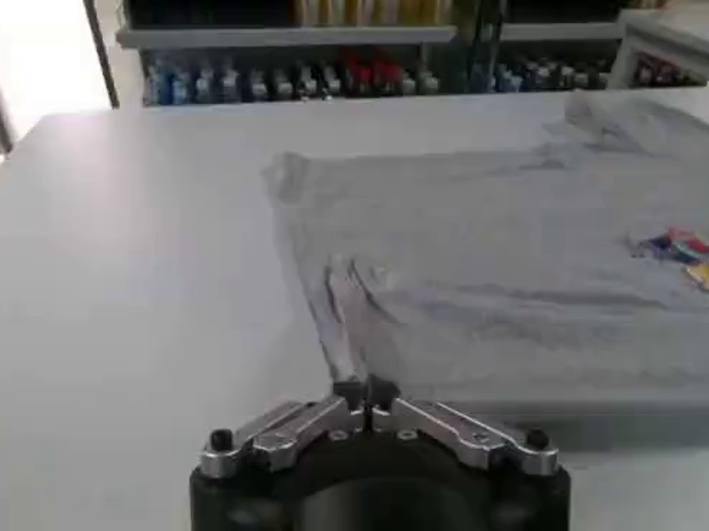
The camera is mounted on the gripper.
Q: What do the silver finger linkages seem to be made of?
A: They seem to be made of metal.
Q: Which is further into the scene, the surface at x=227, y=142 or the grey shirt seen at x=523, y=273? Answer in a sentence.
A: Of the surface at x=227, y=142 and the grey shirt seen at x=523, y=273, the more distant from the viewpoint is the surface at x=227, y=142.
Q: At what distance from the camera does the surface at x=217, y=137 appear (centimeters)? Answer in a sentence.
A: Along the camera's viewing axis, the surface at x=217, y=137 is 51.8 cm out.
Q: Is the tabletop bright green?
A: No, the tabletop is white or pale grey.
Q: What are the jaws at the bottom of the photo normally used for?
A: gripping and holding objects
